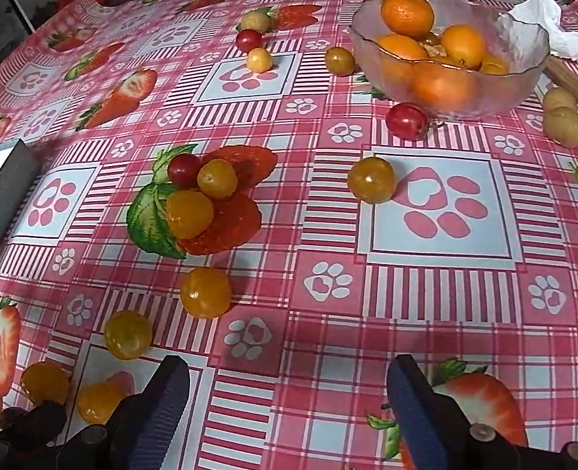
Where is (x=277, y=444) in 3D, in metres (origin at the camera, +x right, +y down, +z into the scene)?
(-0.004, 0.075, 0.115)

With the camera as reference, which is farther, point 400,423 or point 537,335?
point 537,335

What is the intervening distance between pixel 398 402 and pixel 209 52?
12.67 inches

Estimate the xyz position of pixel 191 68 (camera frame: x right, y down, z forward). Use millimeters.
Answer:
(-85, -150, 289)

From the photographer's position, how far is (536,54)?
163mm

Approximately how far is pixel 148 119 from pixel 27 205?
0.12 meters

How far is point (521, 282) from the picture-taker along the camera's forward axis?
0.13 meters

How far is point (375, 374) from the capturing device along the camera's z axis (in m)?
0.12

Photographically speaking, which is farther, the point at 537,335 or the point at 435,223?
the point at 435,223

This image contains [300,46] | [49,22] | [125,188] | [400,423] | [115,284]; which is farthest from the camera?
[49,22]

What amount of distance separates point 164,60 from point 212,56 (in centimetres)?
5.7

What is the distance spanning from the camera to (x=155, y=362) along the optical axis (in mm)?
142

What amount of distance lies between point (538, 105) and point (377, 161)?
0.484 ft

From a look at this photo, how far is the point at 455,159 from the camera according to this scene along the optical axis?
0.17m

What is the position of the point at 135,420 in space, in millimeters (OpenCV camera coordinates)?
(-39, 46, 77)

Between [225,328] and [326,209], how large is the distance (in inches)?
2.85

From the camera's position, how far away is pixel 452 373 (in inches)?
4.61

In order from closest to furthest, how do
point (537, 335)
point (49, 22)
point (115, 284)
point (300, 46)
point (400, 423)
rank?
point (400, 423)
point (537, 335)
point (115, 284)
point (300, 46)
point (49, 22)

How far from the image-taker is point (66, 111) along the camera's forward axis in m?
0.31

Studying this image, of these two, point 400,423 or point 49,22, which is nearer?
point 400,423

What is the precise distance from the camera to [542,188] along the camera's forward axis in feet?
0.51

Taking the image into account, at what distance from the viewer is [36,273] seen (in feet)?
0.62

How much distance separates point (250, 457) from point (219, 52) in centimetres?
31.4
